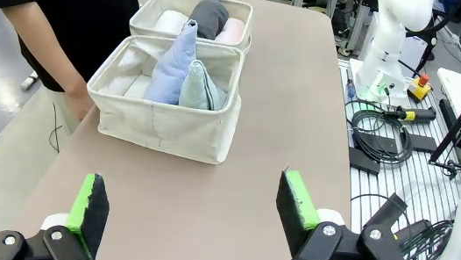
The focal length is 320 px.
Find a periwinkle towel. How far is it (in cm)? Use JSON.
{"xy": [173, 67], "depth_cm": 62.9}
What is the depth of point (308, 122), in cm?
70.1
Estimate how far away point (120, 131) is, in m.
0.634
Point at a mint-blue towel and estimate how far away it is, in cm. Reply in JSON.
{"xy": [201, 89], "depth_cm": 53.5}
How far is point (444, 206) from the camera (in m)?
0.654
